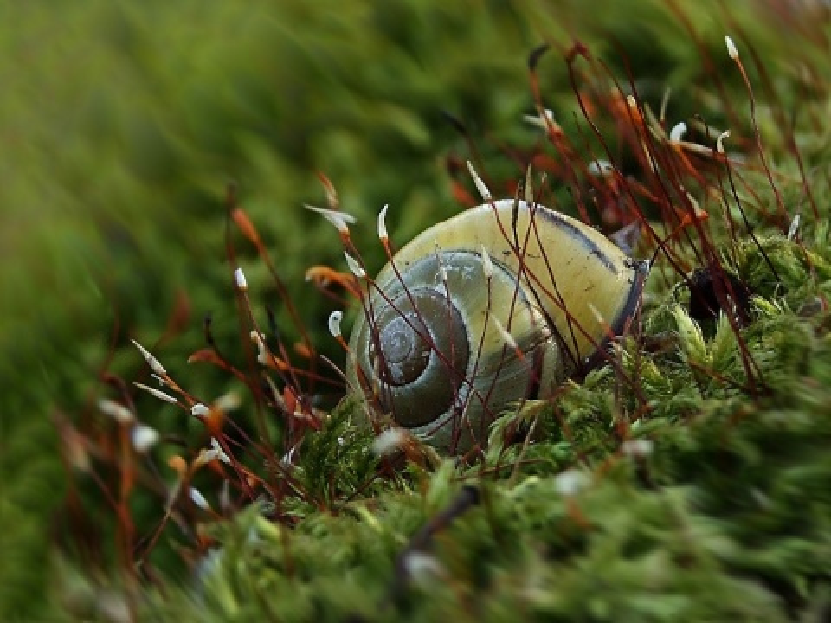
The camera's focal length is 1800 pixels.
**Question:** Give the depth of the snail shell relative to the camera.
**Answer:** Approximately 12.6 centimetres

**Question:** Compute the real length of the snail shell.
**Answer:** Approximately 2.1 centimetres

